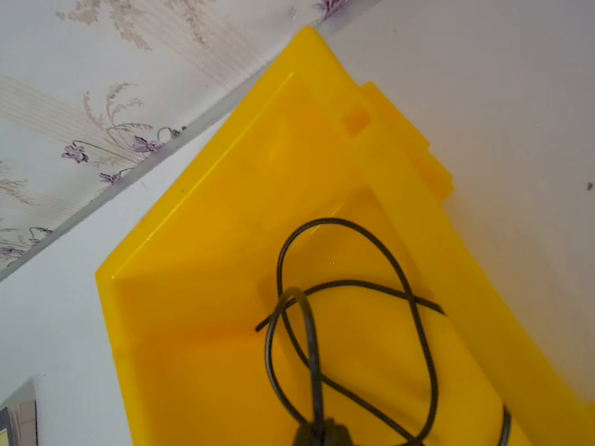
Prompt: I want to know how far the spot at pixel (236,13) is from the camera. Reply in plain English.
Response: The spot at pixel (236,13) sits about 22.0 centimeters away.

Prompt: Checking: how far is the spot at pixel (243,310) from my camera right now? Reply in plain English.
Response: 18.0 centimeters from the camera.

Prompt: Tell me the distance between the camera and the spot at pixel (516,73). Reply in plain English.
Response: Roughly 14.5 centimeters.

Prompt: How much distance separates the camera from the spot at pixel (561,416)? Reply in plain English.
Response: Roughly 6.1 centimeters.

